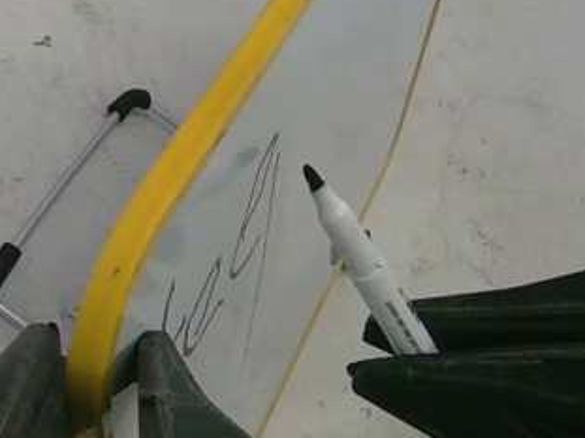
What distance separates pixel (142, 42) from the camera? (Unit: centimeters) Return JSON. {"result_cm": 47.9}
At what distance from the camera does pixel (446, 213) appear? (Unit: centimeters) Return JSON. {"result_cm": 58.8}
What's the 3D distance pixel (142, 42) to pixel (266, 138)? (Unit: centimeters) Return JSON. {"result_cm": 32.8}
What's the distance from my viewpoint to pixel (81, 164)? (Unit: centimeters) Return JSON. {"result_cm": 42.0}
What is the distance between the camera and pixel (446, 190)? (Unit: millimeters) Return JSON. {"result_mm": 598}
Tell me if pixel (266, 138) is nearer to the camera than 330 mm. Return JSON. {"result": true}
